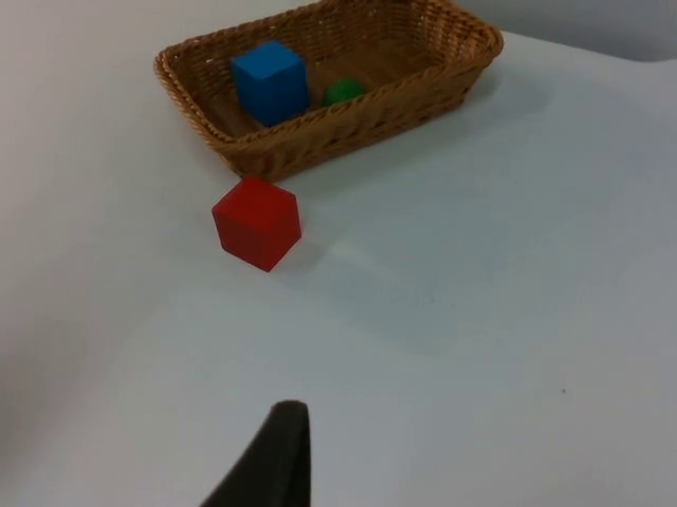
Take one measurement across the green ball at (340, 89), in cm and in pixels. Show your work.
Actual size ≈ 3.7 cm
Edge pixels: (323, 95), (361, 84)
Size in pixels = √((361 − 323)² + (95 − 84)²) = 40 px
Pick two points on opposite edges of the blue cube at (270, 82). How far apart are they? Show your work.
Actual size ≈ 7.1 cm
Edge pixels: (238, 96), (305, 69)
Size in pixels = √((305 − 238)² + (96 − 69)²) = 72 px
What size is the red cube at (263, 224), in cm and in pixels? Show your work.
Actual size ≈ 7.0 cm
Edge pixels: (220, 202), (295, 241)
Size in pixels = √((295 − 220)² + (241 − 202)²) = 85 px
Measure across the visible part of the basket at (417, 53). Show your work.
Actual size ≈ 30.0 cm
Edge pixels: (190, 122), (499, 32)
Size in pixels = √((499 − 190)² + (122 − 32)²) = 322 px
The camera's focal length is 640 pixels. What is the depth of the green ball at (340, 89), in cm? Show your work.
Distance from the camera = focal length × actual size / size in pixels = 640 × 3.7 / 40 = 59.2 cm
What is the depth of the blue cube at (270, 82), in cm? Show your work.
Distance from the camera = focal length × actual size / size in pixels = 640 × 7.1 / 72 = 63.1 cm
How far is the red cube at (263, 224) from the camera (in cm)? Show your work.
Distance from the camera = focal length × actual size / size in pixels = 640 × 7.0 / 85 = 52.7 cm
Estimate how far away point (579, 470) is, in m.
0.403
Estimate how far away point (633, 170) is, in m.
0.575
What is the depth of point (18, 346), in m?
0.487
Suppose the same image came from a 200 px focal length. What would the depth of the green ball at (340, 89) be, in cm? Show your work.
Distance from the camera = focal length × actual size / size in pixels = 200 × 3.7 / 40 = 18.5 cm
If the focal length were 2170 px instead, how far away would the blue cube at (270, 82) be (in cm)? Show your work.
Distance from the camera = focal length × actual size / size in pixels = 2170 × 7.1 / 72 = 214.0 cm
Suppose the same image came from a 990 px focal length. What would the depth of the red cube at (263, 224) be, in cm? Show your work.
Distance from the camera = focal length × actual size / size in pixels = 990 × 7.0 / 85 = 81.5 cm
